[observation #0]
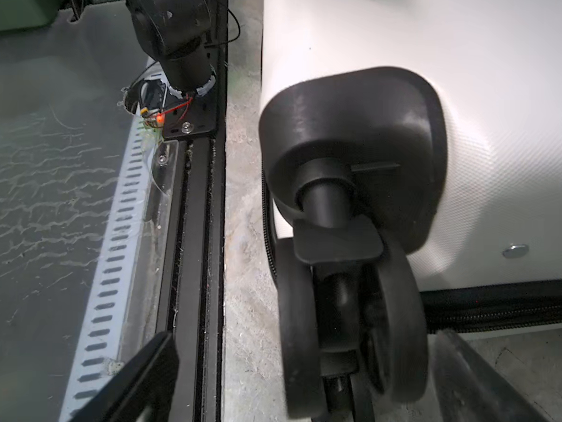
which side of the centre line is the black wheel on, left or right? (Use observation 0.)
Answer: Right.
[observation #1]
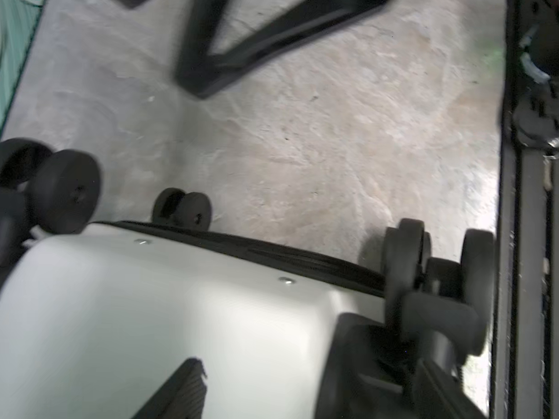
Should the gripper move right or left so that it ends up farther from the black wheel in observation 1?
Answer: Right.
